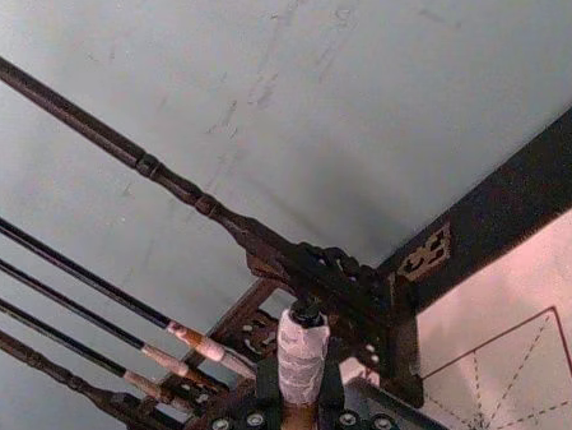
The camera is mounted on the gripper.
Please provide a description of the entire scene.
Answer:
A dark, carved wooden rack and several dark rods with paler ends are seen against a scuffed, pale grey surface. To the right lie a black strip with an ornamental motif and a pale pinkish sheet printed with solid and dashed lines. At the bottom, a black gripper with visible screws surrounds an object wrapped in white material.
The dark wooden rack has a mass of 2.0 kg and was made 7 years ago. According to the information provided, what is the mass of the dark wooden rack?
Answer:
2.0 kg
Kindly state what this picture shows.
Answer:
The picture shows a dark wooden rack with slender, brush-like rods beside a pale sheet marked with guide lines, viewed from above a black gripper.
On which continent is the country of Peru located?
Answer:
Peru is located in South America.
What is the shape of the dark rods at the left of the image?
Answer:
Long, thin and straight
Work out which of the brush @ (300, 355) and the spot at (161, 181) is closer to the camera.
Answer:
brush @ (300, 355)
So how far is the brush @ (300, 355) from the spot at (394, 198), in centimeters? Number only.
Answer:
27.3
